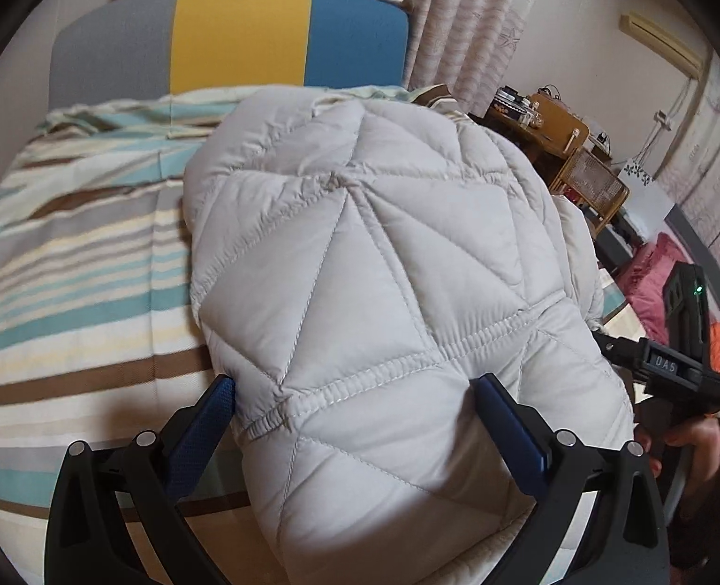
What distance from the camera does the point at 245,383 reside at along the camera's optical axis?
103 mm

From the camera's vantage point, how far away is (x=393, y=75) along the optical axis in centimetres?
79.3

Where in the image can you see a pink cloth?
(656, 276)

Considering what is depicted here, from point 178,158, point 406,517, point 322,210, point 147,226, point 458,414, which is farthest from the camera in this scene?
point 178,158

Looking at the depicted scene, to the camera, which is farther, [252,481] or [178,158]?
[178,158]

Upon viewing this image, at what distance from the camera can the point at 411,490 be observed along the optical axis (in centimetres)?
8.2

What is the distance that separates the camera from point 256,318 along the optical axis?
11.1cm

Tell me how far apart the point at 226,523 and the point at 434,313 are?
13.8 centimetres

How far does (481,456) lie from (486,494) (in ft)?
0.048

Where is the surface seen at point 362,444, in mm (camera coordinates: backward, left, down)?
(-87, -1, 51)

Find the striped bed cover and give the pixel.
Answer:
[75, 266]

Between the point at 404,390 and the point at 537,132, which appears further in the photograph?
the point at 537,132

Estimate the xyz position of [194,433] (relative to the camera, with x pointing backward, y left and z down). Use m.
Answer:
(-0.070, 0.050, 0.043)

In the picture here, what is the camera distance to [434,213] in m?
0.118

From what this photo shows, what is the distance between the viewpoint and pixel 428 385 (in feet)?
0.322

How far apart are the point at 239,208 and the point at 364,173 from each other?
0.227 feet

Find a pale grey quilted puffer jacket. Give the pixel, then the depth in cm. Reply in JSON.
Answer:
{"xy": [357, 247], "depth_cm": 11.4}

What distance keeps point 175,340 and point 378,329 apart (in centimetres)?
13.0

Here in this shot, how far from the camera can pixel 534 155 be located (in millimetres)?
1142

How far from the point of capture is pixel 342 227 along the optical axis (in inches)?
4.67
